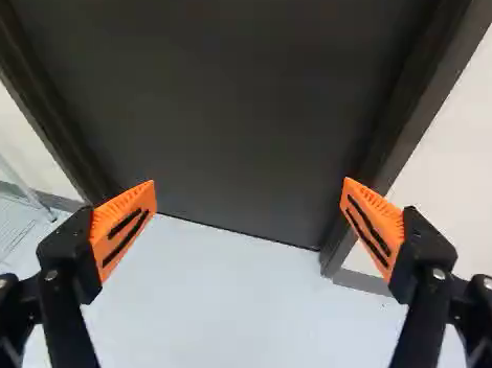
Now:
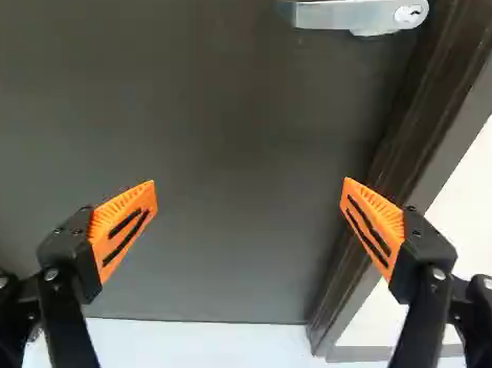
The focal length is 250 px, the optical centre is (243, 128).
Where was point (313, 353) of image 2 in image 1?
[322, 274]
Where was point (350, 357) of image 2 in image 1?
[355, 282]
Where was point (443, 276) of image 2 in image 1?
on the gripper
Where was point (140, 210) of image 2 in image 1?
on the gripper
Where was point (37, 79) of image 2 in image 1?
out of view
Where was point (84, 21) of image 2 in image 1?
out of view
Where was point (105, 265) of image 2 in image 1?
on the gripper
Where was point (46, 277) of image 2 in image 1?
on the gripper
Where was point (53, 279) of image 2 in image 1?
on the gripper
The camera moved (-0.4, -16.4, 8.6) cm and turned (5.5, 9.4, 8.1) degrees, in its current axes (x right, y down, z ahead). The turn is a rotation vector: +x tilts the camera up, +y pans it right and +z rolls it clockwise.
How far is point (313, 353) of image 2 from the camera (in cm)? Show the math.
In image 1: (322, 274)
Lens distortion: too large to triangulate
Depth by eye ~ 76.5 cm
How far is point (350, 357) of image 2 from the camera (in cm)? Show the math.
In image 1: (355, 282)
Lens distortion: too large to triangulate
Depth by eye ~ 76.3 cm
